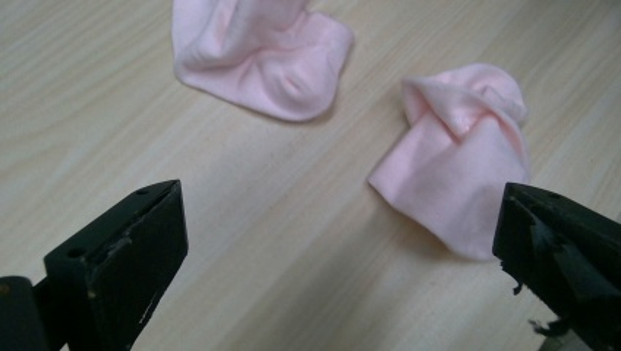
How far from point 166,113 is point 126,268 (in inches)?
5.16

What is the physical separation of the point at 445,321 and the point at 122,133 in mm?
189

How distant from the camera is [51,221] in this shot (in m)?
0.156

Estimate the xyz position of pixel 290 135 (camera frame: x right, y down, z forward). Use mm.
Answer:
(-11, -22, 174)

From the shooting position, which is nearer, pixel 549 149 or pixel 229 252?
pixel 229 252

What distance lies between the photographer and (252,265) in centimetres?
15.1

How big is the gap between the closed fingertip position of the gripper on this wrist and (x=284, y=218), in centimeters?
5.2

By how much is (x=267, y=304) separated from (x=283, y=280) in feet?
0.043

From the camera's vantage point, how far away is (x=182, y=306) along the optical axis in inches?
5.70

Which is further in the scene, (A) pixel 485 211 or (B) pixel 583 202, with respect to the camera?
(B) pixel 583 202

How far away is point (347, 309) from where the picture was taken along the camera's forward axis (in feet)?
0.479

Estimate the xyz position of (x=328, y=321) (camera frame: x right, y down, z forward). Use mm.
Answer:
(8, 66, 144)

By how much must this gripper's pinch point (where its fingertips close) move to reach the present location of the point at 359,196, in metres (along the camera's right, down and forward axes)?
(0.015, 0.003, 0.050)

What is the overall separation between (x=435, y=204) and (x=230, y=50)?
12.6cm

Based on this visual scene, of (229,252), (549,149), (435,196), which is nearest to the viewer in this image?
(435,196)

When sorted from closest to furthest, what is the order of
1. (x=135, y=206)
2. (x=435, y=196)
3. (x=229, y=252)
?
(x=135, y=206) < (x=435, y=196) < (x=229, y=252)

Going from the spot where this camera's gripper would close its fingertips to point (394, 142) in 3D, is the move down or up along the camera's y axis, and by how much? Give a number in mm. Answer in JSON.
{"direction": "up", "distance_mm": 26}

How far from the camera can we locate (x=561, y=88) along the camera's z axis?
0.187m

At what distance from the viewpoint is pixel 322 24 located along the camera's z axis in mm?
186

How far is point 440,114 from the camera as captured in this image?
0.151 metres

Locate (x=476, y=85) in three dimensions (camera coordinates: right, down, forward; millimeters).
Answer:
(90, -49, 172)

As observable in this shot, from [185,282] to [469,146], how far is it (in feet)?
0.466

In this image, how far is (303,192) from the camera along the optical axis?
16.3 centimetres

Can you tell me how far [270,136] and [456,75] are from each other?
105 millimetres

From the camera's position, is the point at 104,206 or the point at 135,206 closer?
the point at 135,206

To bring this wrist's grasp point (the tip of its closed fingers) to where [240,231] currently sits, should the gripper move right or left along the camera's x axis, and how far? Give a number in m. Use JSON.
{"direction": "left", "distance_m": 0.044}

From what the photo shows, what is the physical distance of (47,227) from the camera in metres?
0.155
